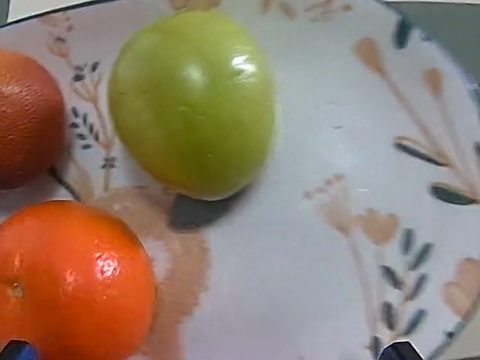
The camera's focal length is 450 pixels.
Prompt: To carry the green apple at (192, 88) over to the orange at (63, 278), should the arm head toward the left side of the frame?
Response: yes

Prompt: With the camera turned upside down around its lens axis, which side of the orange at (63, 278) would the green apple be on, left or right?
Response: left

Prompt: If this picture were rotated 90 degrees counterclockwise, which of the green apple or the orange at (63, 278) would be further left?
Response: the green apple

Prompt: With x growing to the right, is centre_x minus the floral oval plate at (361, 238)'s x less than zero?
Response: yes

